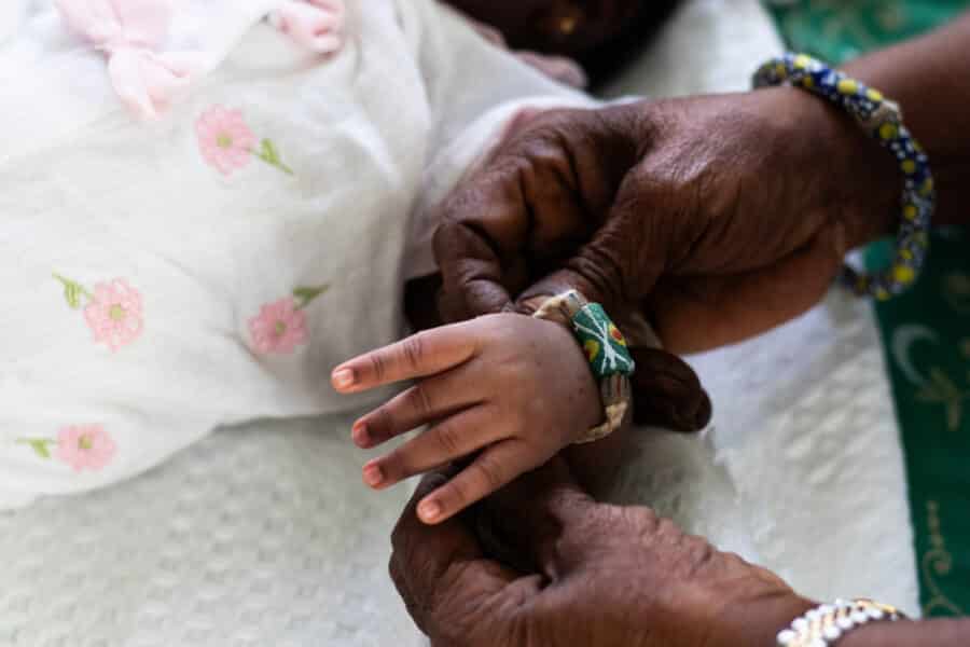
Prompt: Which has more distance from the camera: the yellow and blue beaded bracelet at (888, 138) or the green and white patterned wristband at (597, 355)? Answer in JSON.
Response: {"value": "yellow and blue beaded bracelet"}

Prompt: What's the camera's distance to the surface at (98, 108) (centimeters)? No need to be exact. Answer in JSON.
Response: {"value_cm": 41}

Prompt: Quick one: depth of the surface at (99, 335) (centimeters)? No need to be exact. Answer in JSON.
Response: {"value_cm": 41}

